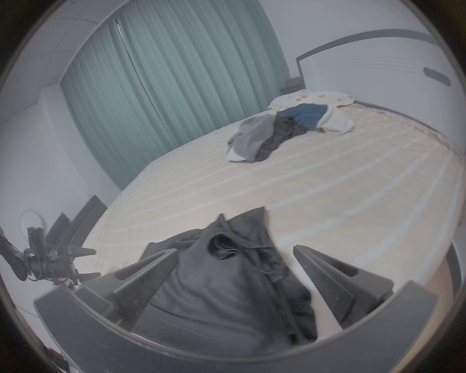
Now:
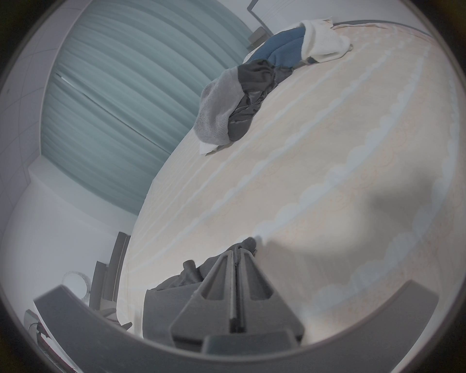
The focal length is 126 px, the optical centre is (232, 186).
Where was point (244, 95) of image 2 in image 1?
[272, 135]
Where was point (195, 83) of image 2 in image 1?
[227, 98]
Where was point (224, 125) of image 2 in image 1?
[255, 149]
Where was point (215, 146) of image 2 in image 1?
[243, 158]
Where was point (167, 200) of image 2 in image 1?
[181, 182]
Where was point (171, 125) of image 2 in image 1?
[189, 122]
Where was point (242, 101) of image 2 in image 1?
[269, 139]
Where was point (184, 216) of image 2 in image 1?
[206, 195]
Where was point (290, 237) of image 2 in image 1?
[284, 210]
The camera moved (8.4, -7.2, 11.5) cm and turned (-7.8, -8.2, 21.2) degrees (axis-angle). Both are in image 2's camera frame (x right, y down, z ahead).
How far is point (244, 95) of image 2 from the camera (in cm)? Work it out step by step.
In image 1: (272, 135)
Lens distortion: too large to triangulate
Estimated depth ≈ 25.5 cm
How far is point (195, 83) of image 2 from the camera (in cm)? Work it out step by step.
In image 1: (227, 98)
Lens distortion: too large to triangulate
Estimated depth ≈ 105.2 cm
